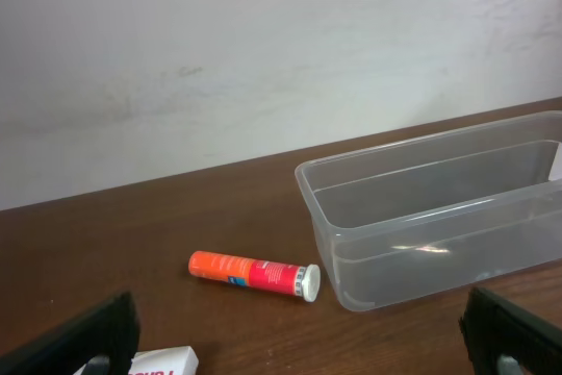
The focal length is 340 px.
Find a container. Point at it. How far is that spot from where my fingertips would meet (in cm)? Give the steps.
Where the fingertips would meet: pixel (300, 308), depth ≈ 9.5 cm
Container: pixel (446, 208), depth ≈ 26.5 cm
Ahead = object depth - fingertip depth = 26.5 - 9.5 = 17.0 cm
Right of the fingertips ≈ 11.4 cm
Down from the fingertips ≈ -1.8 cm
Straight-line distance = √(ahead² + right² + down²) = √(17.0² + 11.4² + (-1.8)²) = 20.5 cm
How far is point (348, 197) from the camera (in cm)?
38.2
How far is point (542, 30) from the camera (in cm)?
64.0
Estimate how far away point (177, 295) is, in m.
0.351
